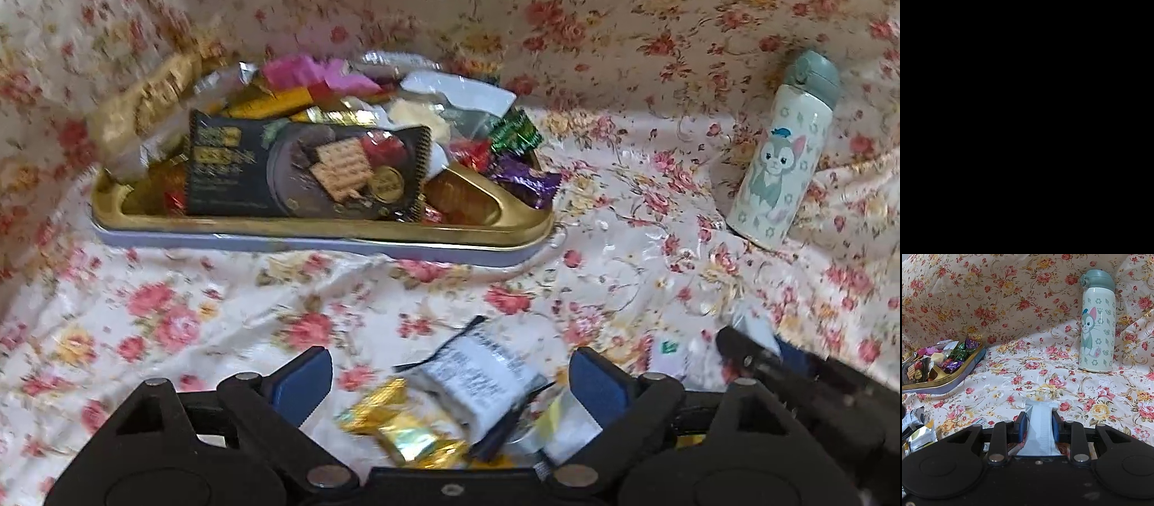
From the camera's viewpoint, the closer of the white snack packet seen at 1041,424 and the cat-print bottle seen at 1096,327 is the white snack packet.
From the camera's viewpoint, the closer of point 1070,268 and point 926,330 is point 1070,268.
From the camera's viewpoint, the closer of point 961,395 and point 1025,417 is point 1025,417.
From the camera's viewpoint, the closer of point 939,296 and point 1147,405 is point 1147,405.
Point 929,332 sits 366 mm from the camera.
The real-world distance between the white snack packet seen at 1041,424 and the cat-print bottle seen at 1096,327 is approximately 183 mm.
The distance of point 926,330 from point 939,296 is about 150 mm.
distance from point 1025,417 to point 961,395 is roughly 151 mm
